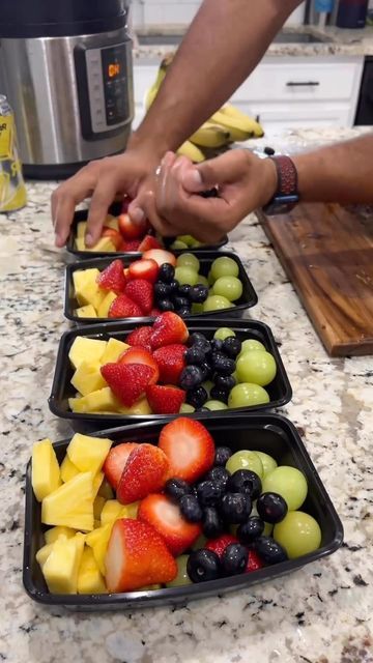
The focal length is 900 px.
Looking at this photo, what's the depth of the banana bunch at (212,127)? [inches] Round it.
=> about 51 in
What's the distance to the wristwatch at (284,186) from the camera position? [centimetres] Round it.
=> about 96 cm
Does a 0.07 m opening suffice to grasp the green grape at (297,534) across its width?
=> yes
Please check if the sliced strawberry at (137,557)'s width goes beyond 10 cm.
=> no
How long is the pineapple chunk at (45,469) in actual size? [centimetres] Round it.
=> about 4 cm
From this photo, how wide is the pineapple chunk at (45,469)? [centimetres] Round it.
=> about 2 cm
